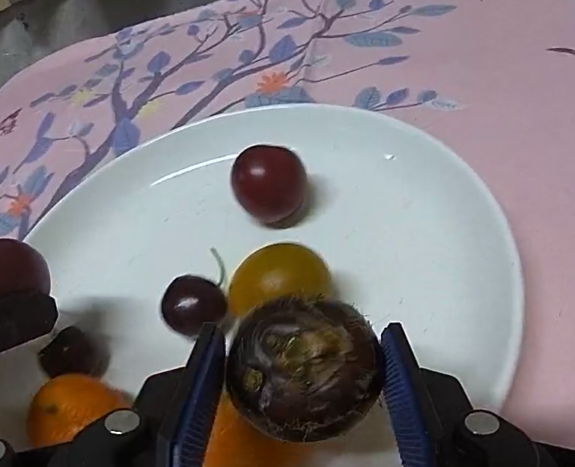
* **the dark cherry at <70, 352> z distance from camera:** 7.2 inches.
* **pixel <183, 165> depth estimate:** 11.0 inches.
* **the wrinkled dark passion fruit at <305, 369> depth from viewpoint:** 4.2 inches.
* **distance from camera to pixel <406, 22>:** 14.8 inches.
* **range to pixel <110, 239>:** 10.3 inches.
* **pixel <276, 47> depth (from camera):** 15.3 inches.
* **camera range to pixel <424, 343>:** 6.7 inches.
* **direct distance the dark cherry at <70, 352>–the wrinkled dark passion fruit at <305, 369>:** 5.0 inches.
